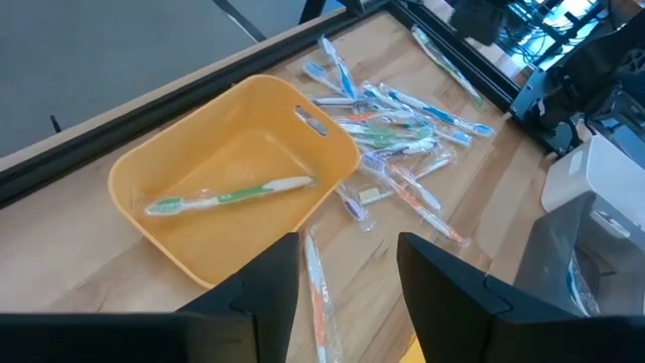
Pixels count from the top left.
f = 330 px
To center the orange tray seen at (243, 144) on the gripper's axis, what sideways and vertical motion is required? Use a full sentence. The sideways and vertical offset from the gripper's axis to the orange tray seen at (243, 144) is 4.2 inches to the left and 1.3 inches down.
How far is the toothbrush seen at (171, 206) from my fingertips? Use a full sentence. Measured from the fingertips, the toothbrush seen at (171, 206) is 9.6 inches away.
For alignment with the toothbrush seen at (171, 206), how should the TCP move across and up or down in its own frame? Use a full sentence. To center the toothbrush seen at (171, 206) on the tool axis, the gripper moves 6.0 inches to the left and 2.6 inches down.
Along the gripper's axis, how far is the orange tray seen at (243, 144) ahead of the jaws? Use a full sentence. Depth-wise, along the approach, the orange tray seen at (243, 144) lies in front of the fingers by 11.1 inches.
